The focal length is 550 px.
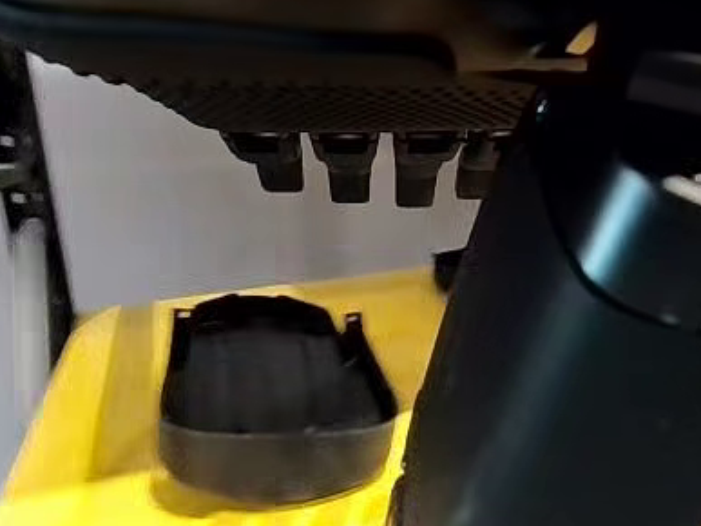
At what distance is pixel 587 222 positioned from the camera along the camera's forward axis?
63 millimetres

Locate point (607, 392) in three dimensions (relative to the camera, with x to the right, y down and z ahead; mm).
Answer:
(32, 16, 68)

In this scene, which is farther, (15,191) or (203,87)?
(15,191)

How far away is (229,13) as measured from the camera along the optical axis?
0.205ft

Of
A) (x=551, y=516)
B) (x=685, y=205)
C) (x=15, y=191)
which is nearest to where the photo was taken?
(x=685, y=205)

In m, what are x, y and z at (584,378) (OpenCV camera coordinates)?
(0.029, 0.015, 0.068)

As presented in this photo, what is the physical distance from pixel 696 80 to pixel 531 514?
0.061m

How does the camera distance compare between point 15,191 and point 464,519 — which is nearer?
point 464,519

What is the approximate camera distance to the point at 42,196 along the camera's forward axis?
677 millimetres

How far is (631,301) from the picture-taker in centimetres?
6.3

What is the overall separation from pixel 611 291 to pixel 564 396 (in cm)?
1.6

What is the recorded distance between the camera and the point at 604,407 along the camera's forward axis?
6.9 centimetres

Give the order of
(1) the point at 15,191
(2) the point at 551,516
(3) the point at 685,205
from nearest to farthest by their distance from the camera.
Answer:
(3) the point at 685,205
(2) the point at 551,516
(1) the point at 15,191

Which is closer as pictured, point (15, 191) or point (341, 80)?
point (341, 80)

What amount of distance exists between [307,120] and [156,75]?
0.081ft

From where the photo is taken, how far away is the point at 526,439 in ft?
0.245

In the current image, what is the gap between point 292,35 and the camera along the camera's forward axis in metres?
0.066

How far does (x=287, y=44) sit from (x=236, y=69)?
0.011 metres

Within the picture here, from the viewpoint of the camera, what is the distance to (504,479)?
0.078 metres

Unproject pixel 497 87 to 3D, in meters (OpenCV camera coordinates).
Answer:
(0.021, -0.025, 0.076)

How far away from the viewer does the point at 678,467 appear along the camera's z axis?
0.234 ft

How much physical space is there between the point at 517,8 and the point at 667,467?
6.1 cm
